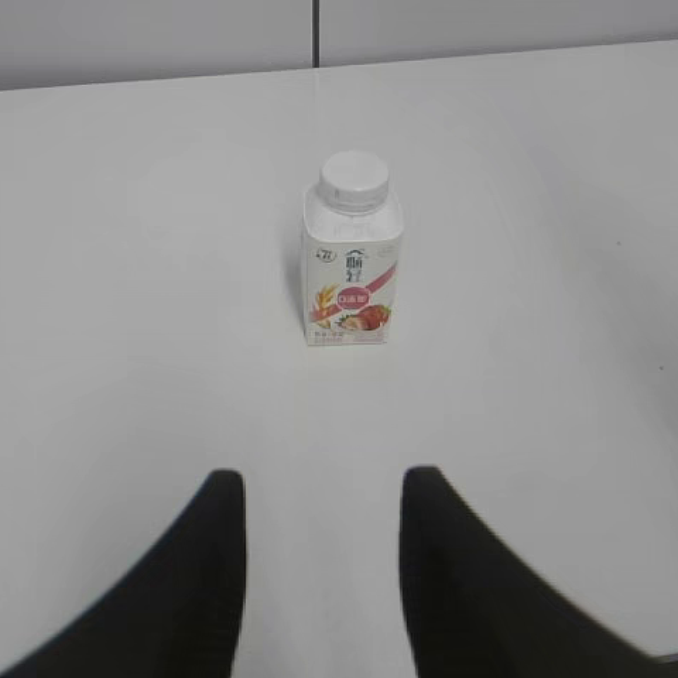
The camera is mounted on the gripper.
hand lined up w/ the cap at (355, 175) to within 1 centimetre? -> No
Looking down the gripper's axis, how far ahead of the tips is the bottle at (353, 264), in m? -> About 0.27 metres
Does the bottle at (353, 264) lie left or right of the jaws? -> Right
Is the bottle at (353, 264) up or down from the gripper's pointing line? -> Down
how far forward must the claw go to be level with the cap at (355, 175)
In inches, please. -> About 11 inches
